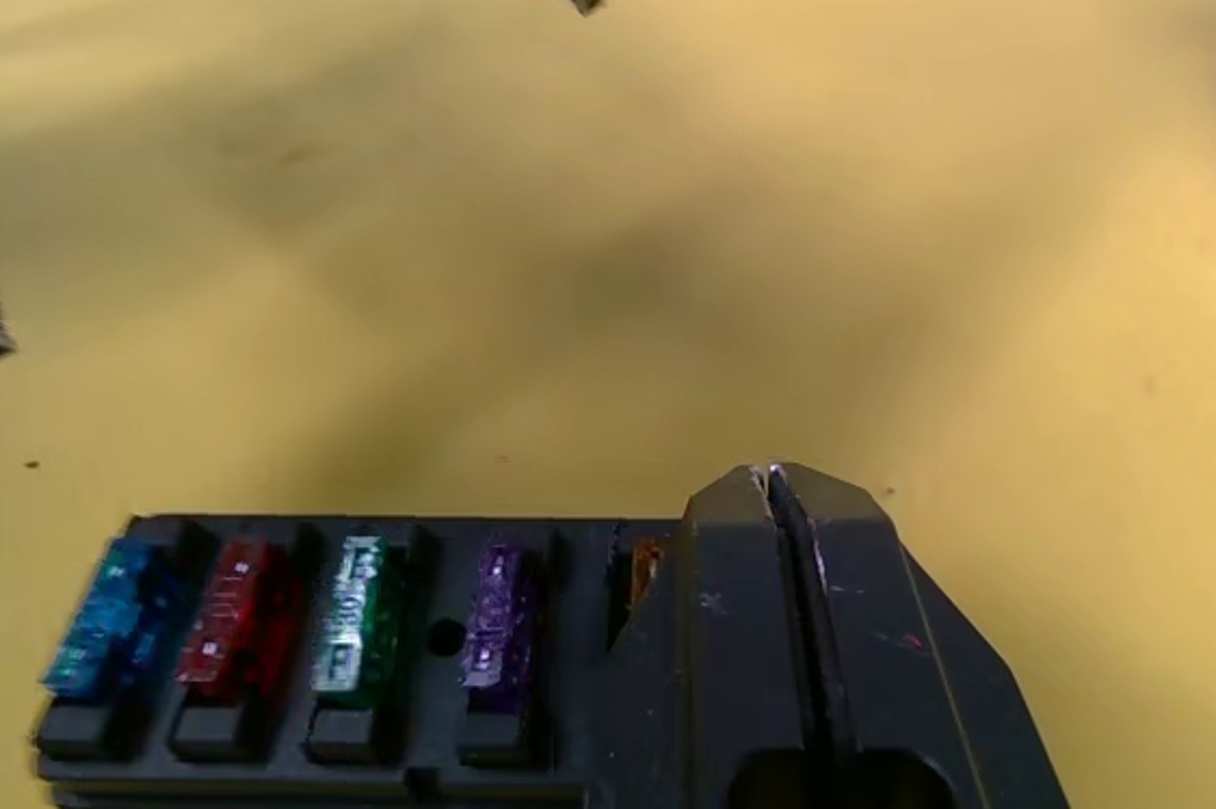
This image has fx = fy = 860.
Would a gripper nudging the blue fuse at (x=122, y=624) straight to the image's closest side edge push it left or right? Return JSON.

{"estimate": "left"}

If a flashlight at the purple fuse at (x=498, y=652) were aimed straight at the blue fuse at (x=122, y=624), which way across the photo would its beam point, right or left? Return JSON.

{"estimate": "left"}

